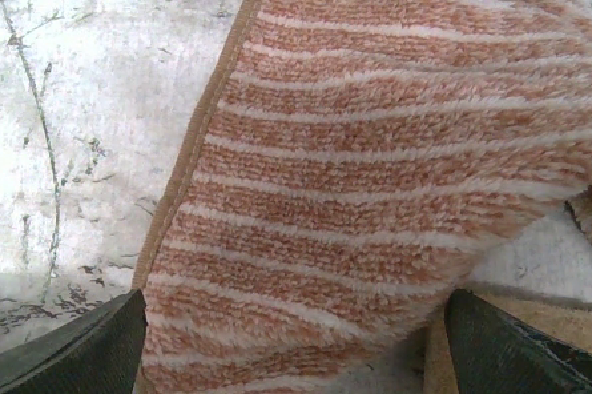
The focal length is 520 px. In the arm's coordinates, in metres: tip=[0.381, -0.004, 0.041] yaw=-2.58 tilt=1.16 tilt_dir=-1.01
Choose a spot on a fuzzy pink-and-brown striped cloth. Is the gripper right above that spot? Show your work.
Fuzzy pink-and-brown striped cloth: pixel (411, 99)
Going straight down, the gripper lands at: (284, 308)
Gap right in the image ~ 0.036 m
Gap up in the image ~ 0.055 m
Image right, in the arm's axes = (cos(yaw), sin(yaw)) = (cos(-2.58), sin(-2.58)) = (-0.846, -0.533)
Image up, in the arm's axes = (-sin(yaw), cos(yaw)) = (0.533, -0.846)
Move = gap right * image right + gap up * image up = 0.036 * (-0.846, -0.533) + 0.055 * (0.533, -0.846) = (-0.001, -0.066) m
New position = tip + move = (0.381, -0.004) + (-0.001, -0.066) = (0.380, -0.070) m
Length of the move = sqrt((-0.001)**2 + (-0.066)**2) = 0.066 m
Lined up (within 0.02 m)? 0.066 >= 0.02, so no
